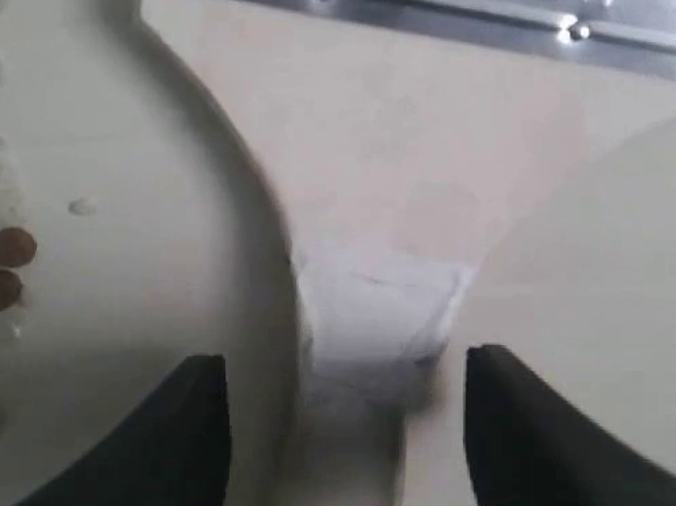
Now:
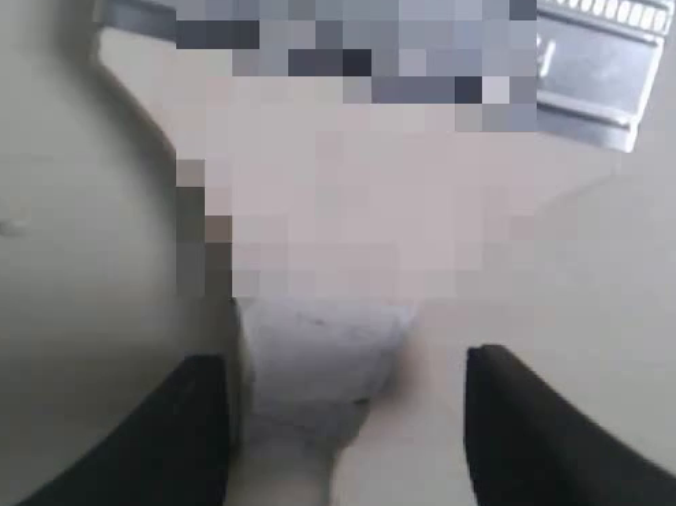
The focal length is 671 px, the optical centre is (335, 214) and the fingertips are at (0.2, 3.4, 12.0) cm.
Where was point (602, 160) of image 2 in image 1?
out of view
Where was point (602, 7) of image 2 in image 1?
out of view
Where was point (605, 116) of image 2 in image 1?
out of view
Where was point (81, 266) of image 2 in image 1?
[151, 240]
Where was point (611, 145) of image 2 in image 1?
out of view
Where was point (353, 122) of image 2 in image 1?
[403, 67]
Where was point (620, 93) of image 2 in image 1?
out of view
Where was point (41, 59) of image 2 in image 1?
[88, 28]
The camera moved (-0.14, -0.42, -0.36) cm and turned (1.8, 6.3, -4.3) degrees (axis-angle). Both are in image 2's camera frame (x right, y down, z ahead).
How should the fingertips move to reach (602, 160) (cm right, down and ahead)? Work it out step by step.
Match in image 1: out of view, so can't triangulate
Depth by eye ≈ 11.9 cm
Right of the camera = (x - centre x) × depth / focal length = (602 - 335) × 11.9 / 671 = 4.7 cm
Down from the camera = (y - centre y) × depth / focal length = (160 - 214) × 11.9 / 671 = -1.0 cm
From the fingertips = (right, down, depth) - fingertips = (4.7, -1.0, 11.9) - (0.2, 3.4, 12.0) = (4.5, -4.4, -0.1) cm
Is that point where the fingertips would close? no
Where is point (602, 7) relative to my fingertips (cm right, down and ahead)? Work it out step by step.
Match in image 1: out of view, so can't triangulate
Depth by eye ≈ 11.2 cm
Right of the camera = (x - centre x) × depth / focal length = (602 - 335) × 11.2 / 671 = 4.5 cm
Down from the camera = (y - centre y) × depth / focal length = (7 - 214) × 11.2 / 671 = -3.5 cm
From the fingertips = (right, down, depth) - fingertips = (4.5, -3.5, 11.2) - (0.2, 3.4, 12.0) = (4.3, -6.9, -0.8) cm
Is that point where the fingertips would close? no
